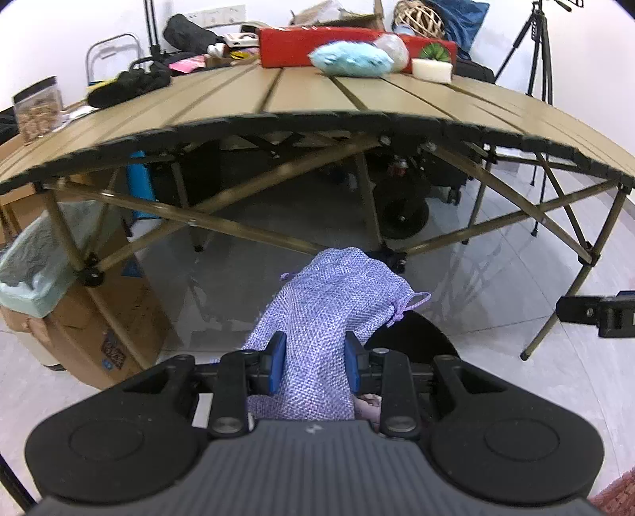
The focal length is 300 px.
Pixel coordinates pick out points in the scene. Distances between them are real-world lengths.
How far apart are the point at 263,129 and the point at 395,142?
0.131m

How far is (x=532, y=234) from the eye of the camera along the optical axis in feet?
2.998

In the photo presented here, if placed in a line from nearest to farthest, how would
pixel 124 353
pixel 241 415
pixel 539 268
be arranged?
pixel 241 415 < pixel 124 353 < pixel 539 268

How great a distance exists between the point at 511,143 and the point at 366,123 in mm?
101

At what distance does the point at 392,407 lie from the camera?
66 mm

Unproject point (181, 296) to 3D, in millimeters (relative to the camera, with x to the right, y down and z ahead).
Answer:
(-345, 80, 713)

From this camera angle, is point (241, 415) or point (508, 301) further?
point (508, 301)

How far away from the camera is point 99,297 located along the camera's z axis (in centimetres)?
35.7

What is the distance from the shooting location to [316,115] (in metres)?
0.148

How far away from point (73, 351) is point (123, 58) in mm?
1247

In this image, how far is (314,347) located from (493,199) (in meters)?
1.269

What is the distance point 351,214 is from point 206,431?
945 millimetres

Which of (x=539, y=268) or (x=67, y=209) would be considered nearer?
(x=67, y=209)

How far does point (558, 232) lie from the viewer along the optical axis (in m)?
0.298

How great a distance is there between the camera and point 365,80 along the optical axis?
0.873 feet

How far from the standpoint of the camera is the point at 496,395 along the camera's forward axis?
0.062 metres

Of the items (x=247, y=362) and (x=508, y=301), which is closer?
(x=247, y=362)

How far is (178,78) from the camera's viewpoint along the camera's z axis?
1.526 ft

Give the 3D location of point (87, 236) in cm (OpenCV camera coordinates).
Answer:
(-34.2, -4.4, 34.9)

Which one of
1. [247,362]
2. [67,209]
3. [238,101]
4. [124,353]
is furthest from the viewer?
[124,353]

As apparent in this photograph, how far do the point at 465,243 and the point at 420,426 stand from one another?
92.5 centimetres

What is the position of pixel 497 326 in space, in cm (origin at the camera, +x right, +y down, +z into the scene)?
(45.3, 15.1, 62.7)

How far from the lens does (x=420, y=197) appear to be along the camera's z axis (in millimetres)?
762
